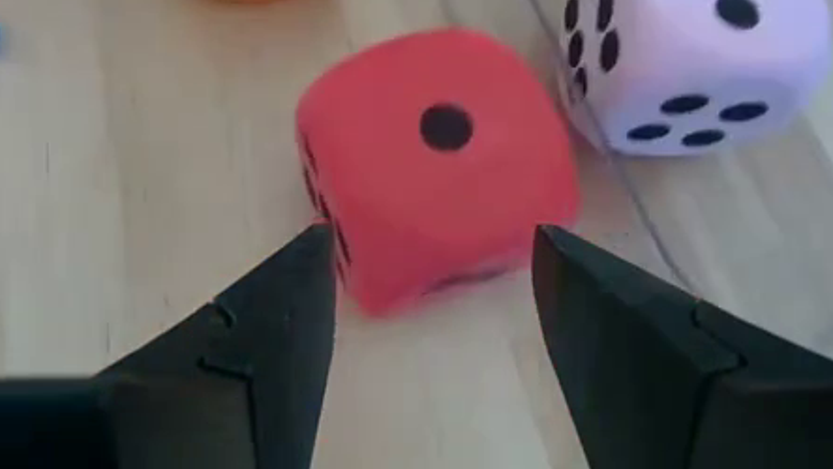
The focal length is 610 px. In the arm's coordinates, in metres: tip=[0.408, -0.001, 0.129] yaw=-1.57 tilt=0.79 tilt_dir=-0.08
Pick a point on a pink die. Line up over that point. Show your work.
Pink die: at (698, 29)
Going straight down, the gripper lands at: (380, 345)
Offset right in the image ≈ 0.108 m
Offset up in the image ≈ 0.102 m
Image right, in the arm's axes = (cos(yaw), sin(yaw)) = (cos(-1.57), sin(-1.57)) = (0.001, -1.000)
Image up, in the arm's axes = (-sin(yaw), cos(yaw)) = (1.000, 0.001)
Move = offset right * image right + offset up * image up = 0.108 * (0.001, -1.000) + 0.102 * (1.000, 0.001) = (0.102, -0.108) m
Target = tip + move = (0.408, -0.001) + (0.102, -0.108) = (0.510, -0.109) m
Distance to move = sqrt(0.102^2 + (-0.108)^2) = 0.149 m
Lined up to begin with (within 0.02 m)? 0.149 >= 0.02, so no
